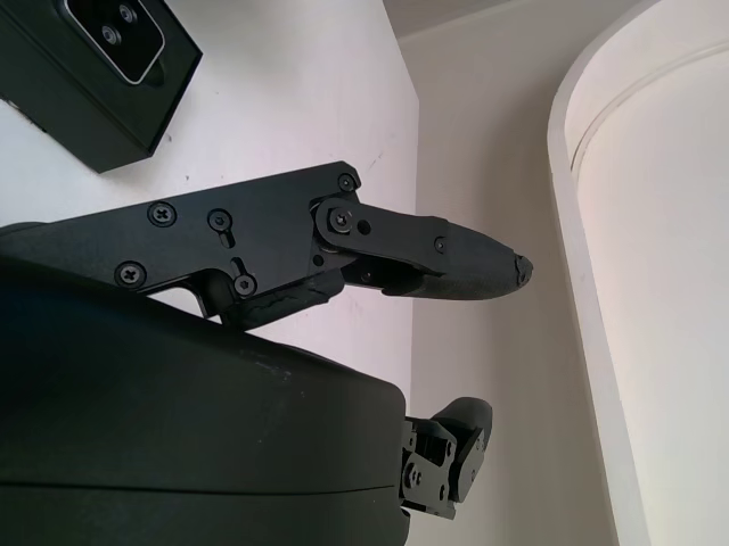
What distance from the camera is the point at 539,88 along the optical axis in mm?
909

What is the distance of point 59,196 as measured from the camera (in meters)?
0.204

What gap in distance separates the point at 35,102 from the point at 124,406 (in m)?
0.198

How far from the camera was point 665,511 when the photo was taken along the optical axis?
1.992 feet

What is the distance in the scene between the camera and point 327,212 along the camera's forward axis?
8.7cm

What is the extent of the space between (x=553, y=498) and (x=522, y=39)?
0.902m

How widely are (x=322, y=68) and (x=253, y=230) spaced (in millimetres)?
454

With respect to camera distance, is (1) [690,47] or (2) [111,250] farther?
(1) [690,47]

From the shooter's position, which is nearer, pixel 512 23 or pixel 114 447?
pixel 114 447

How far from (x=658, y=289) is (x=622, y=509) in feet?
1.164

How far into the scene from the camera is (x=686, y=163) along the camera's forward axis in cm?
79.8

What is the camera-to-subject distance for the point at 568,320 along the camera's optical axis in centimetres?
72.3

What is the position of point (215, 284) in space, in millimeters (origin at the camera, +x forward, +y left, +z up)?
(79, 28, -2)

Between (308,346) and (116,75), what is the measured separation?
0.259 meters

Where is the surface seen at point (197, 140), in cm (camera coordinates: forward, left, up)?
(29.0, 11.5, 8.7)

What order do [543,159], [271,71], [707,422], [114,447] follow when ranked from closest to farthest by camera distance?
[114,447]
[271,71]
[707,422]
[543,159]

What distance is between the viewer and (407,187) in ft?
2.435

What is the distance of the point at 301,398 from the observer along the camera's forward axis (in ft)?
0.232

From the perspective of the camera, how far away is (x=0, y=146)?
185mm

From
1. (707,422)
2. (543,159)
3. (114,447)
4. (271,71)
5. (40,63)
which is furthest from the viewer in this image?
(543,159)

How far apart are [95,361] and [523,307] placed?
75.9 cm

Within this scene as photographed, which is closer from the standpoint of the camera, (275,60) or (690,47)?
(275,60)

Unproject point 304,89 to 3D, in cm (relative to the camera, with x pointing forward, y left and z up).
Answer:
(43.5, 6.8, 18.1)
